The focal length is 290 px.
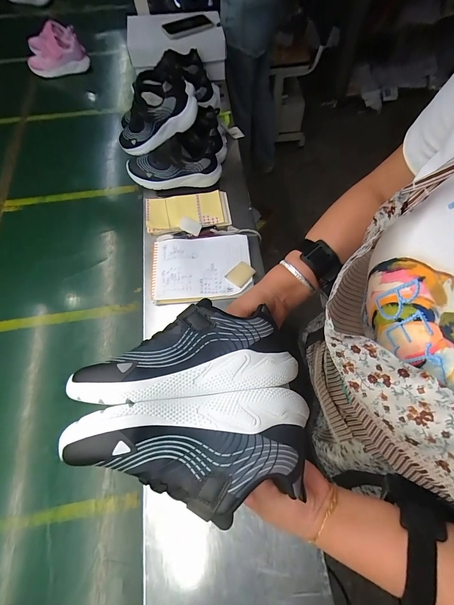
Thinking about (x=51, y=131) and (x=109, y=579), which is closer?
(x=109, y=579)

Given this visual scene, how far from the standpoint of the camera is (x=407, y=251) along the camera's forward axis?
20.2cm

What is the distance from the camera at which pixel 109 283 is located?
66.0cm

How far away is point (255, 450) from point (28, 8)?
64.96 inches

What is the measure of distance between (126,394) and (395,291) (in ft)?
0.787

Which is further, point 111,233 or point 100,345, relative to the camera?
point 111,233

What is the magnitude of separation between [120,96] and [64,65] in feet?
0.622

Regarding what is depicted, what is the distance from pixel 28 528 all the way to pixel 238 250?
610 millimetres

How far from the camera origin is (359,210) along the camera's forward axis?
342mm

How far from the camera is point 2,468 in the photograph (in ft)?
1.875

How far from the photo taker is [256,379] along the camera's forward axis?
0.277 metres

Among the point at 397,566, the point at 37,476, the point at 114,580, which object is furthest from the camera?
the point at 37,476

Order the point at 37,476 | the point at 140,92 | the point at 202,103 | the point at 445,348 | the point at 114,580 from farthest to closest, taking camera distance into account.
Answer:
the point at 202,103, the point at 140,92, the point at 37,476, the point at 114,580, the point at 445,348

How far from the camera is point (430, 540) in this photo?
24.5cm

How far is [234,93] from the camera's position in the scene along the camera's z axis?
108.5 centimetres

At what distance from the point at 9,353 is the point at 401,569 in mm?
721

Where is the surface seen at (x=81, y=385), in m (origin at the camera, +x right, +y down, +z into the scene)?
(-0.135, 0.077, 0.275)

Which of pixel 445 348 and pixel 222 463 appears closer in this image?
pixel 445 348

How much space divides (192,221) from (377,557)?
63.6 centimetres

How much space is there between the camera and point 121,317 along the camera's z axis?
0.631 m

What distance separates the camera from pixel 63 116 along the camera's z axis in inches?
35.21

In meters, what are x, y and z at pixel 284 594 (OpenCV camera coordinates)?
(0.082, 0.414, 0.407)

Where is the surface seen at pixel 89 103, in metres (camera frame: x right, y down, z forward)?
(-0.474, -0.689, 1.019)
